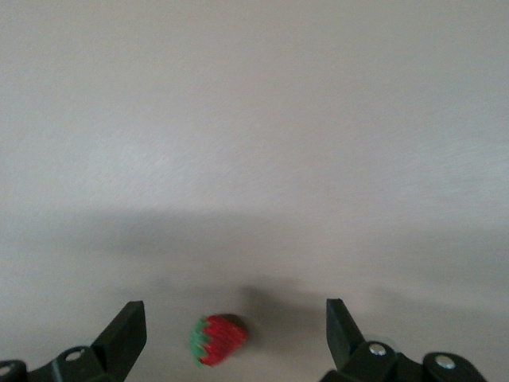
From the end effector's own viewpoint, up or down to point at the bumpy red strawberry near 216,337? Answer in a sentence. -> I'd say down.
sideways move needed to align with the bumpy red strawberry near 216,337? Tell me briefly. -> 15 mm left, roughly.
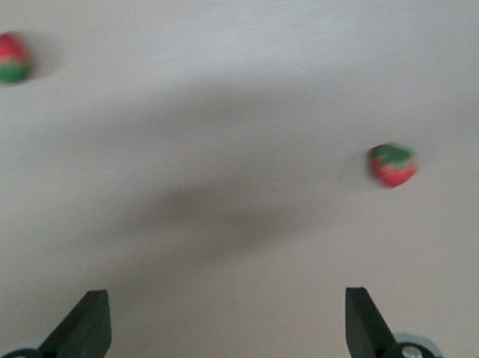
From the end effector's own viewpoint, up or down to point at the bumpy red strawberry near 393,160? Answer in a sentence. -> I'd say up.
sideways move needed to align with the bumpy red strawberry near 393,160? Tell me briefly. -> 121 mm right, roughly.
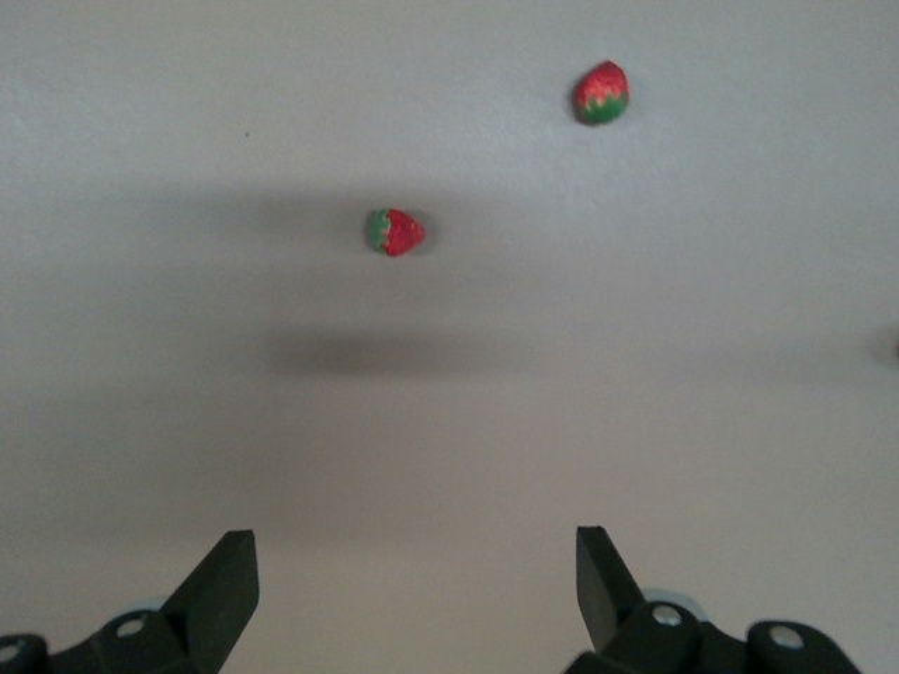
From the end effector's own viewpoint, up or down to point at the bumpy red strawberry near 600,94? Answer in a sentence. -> I'd say up.
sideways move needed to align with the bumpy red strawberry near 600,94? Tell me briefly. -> 102 mm right, roughly.
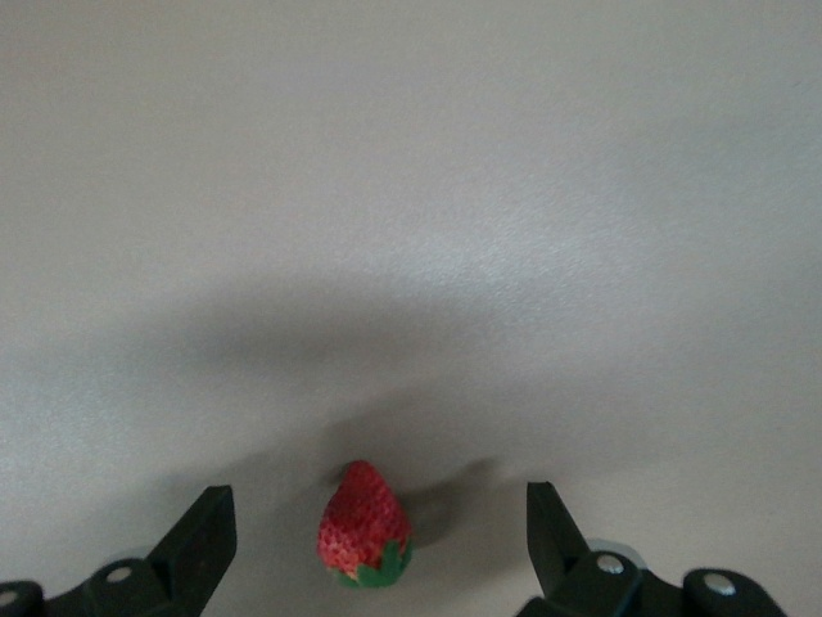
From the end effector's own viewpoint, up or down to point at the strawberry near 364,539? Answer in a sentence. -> I'd say down.
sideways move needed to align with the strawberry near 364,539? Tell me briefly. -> 5 mm left, roughly.
